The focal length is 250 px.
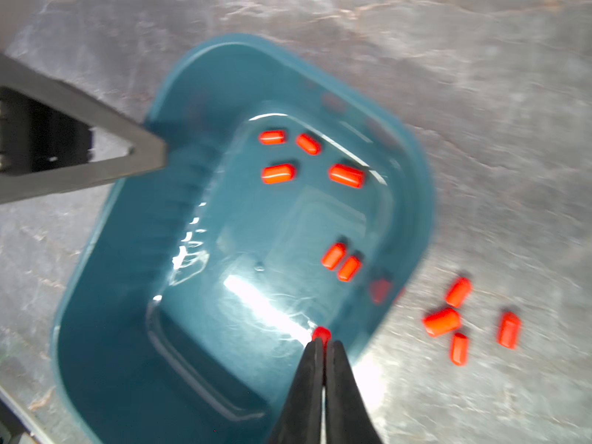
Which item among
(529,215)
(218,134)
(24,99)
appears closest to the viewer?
(24,99)

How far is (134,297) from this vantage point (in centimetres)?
21.7

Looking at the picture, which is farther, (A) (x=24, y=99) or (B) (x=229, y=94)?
(B) (x=229, y=94)

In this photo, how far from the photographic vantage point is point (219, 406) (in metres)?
0.208

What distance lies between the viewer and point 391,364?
17.3cm

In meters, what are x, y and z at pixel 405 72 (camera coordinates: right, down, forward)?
(0.076, -0.097, 0.164)

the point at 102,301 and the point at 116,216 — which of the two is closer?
the point at 116,216

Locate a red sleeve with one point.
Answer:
[321,334]

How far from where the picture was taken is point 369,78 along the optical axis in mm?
172

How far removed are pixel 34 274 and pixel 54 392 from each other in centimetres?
11.3

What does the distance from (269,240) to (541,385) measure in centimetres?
20.0

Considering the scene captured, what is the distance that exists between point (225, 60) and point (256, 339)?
7.13 inches

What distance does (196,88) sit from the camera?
0.154 metres

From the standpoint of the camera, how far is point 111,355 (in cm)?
20.3

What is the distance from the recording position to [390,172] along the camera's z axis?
16.2cm

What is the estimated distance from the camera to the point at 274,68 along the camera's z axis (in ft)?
0.448

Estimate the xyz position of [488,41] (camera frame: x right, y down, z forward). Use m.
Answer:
(0.125, -0.109, 0.148)

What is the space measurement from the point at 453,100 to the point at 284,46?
130 millimetres
